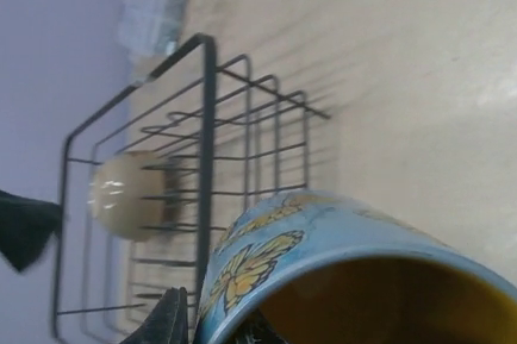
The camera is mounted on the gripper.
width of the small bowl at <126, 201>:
9.0 cm.
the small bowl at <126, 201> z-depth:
58.3 cm.
